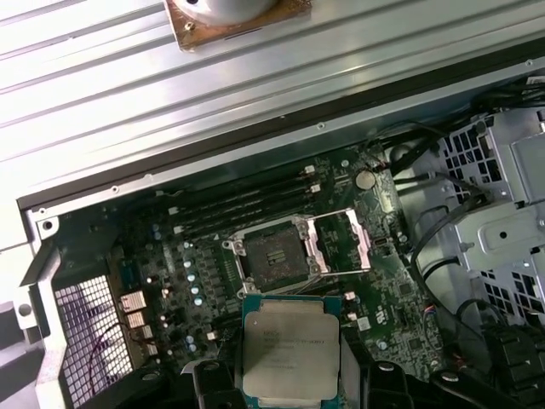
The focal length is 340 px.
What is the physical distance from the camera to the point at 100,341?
28.7 centimetres

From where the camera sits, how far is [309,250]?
35.1 centimetres

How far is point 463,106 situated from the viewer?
33.0 cm

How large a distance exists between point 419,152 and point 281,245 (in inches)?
7.14

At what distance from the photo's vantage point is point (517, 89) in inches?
10.63

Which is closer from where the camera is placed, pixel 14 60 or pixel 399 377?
pixel 399 377

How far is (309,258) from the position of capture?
0.357 metres

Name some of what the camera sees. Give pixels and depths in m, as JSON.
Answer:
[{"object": "bare socket", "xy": [270, 255], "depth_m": 0.360}, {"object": "cpu", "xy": [291, 341], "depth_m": 0.151}, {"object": "green motherboard", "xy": [179, 255], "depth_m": 0.363}]

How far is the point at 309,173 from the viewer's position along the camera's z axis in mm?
351

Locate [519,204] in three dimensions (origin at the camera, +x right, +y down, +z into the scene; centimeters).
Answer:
(20.7, -0.3, 27.9)

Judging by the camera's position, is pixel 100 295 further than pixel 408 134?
No

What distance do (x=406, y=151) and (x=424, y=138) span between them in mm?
23

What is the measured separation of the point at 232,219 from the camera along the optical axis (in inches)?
14.24

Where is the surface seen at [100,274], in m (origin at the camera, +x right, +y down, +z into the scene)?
(-0.162, 0.063, 0.318)

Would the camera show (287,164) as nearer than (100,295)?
No

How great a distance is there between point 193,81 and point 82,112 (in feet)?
0.449

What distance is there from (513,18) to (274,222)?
35.5cm

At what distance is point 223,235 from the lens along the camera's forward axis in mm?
362
